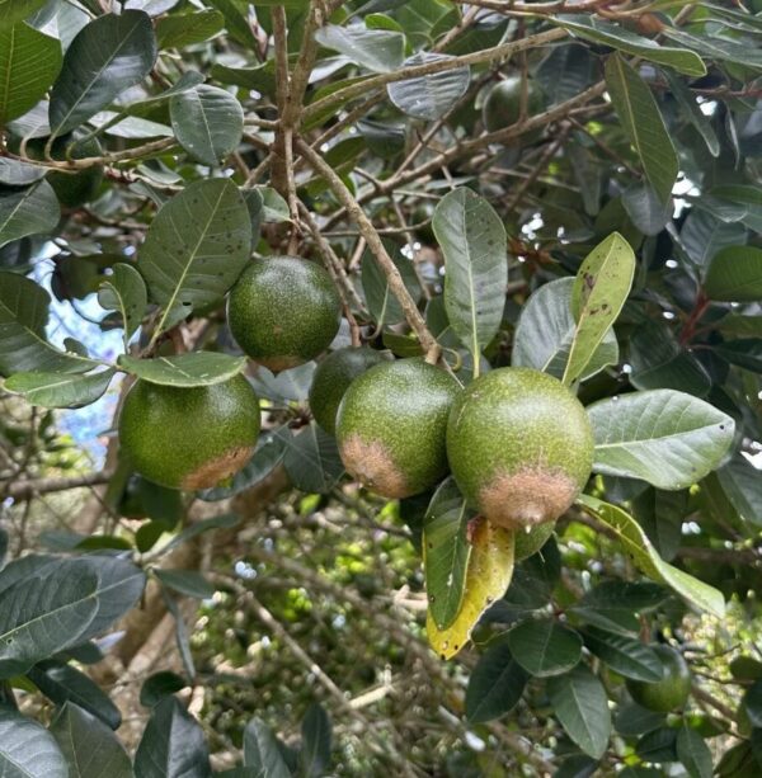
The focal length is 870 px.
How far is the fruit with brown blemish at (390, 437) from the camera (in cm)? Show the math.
Edges: (398, 359), (398, 499)
Physical size ~ 5.4 cm
Size in pixels = 499 - 359 = 140 px
Distance = focal length * physical size / size in pixels = 870 * 5.4 / 140 = 33.6 cm
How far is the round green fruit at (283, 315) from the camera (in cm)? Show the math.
Edges: (283, 255), (283, 370)
Physical size ~ 5.6 cm
Size in pixels = 370 - 255 = 115 px
Distance = focal length * physical size / size in pixels = 870 * 5.6 / 115 = 42.4 cm
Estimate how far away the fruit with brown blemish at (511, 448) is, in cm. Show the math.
Edges: (520, 367), (520, 528)
Physical size ~ 5.6 cm
Size in pixels = 528 - 367 = 161 px
Distance = focal length * physical size / size in pixels = 870 * 5.6 / 161 = 30.3 cm
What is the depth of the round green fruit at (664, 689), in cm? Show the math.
Edges: (680, 654), (638, 705)
Physical size ~ 5.0 cm
Size in pixels = sqrt((680 - 638)**2 + (705 - 654)**2) = 66 px
Distance = focal length * physical size / size in pixels = 870 * 5.0 / 66 = 65.9 cm
